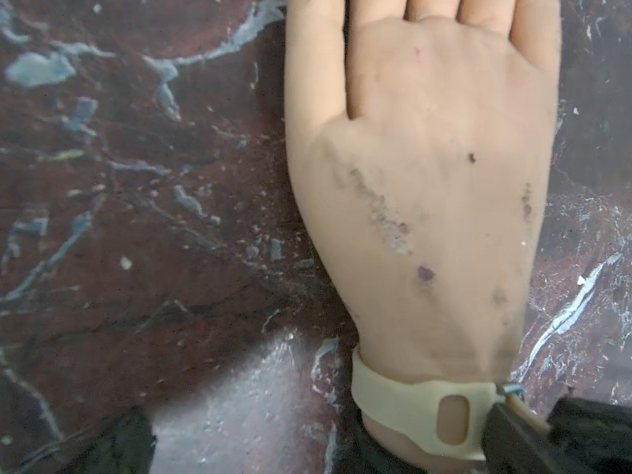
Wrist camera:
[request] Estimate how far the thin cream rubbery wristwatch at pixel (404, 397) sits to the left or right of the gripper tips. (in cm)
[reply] The TCP must translate sideways to align with the thin cream rubbery wristwatch at pixel (404, 397), by 2.7 cm right.
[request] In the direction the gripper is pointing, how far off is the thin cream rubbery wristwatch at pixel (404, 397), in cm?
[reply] For the fingertips to be even with the thin cream rubbery wristwatch at pixel (404, 397), the arm must advance 0.8 cm.
